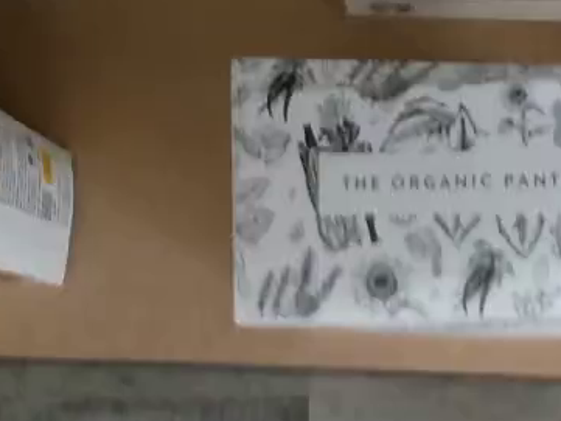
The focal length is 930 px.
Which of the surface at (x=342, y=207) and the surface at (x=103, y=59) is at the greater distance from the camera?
surface at (x=103, y=59)
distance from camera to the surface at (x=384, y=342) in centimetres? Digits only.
39.3
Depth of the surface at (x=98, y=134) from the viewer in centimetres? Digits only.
41.9
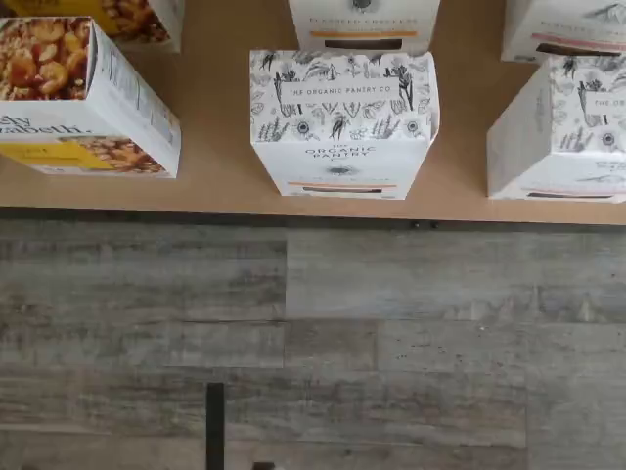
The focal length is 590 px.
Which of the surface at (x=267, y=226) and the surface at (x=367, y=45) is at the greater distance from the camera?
surface at (x=267, y=226)
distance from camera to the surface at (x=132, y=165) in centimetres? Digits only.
52.2
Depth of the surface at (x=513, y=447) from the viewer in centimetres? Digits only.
59.4
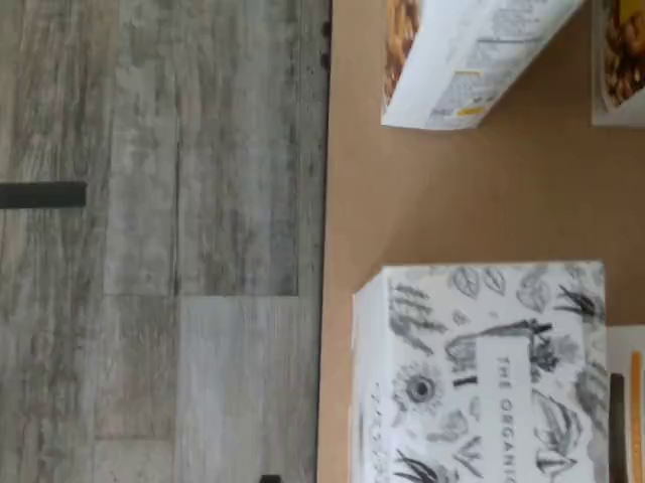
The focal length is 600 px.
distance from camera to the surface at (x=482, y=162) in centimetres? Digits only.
36.6
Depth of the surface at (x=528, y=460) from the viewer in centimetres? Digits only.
16.3
